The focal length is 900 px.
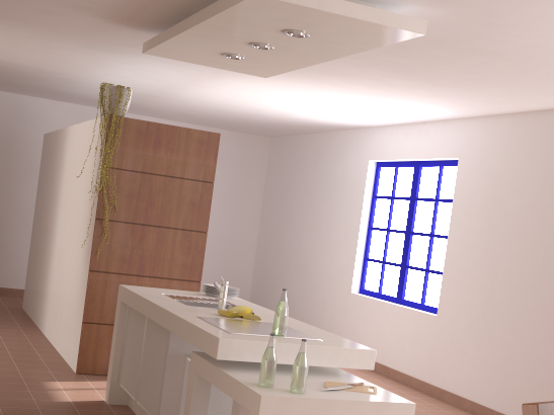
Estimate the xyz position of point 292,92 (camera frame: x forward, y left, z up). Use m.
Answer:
(7.91, -0.13, 1.00)

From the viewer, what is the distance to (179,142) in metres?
7.09

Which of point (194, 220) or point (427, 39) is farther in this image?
point (194, 220)

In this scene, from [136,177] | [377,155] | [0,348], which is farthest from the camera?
[377,155]

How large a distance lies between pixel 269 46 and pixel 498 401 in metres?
3.57

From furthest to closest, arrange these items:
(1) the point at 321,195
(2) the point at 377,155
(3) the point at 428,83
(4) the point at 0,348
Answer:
(1) the point at 321,195, (2) the point at 377,155, (4) the point at 0,348, (3) the point at 428,83

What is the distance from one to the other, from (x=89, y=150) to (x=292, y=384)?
360cm

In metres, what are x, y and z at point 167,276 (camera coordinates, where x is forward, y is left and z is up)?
(7.09, 0.86, -0.55)

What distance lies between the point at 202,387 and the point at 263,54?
2115 mm

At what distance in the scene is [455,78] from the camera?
6206mm

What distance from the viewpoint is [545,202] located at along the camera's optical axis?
6.87m

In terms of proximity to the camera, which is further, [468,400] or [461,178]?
[461,178]

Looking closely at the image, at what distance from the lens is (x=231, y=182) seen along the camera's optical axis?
40.2ft

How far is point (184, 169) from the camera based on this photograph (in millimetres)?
7109

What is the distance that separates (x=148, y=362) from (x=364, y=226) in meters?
4.72

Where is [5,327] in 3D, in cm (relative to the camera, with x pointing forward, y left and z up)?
(866, 262, -116)

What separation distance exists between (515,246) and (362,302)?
254cm

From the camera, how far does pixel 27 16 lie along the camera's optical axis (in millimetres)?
6080

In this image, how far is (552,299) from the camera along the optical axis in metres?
6.64

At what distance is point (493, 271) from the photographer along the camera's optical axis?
24.1 feet

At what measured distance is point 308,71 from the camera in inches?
264

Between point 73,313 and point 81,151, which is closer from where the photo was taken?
point 73,313

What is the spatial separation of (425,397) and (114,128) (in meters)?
3.55
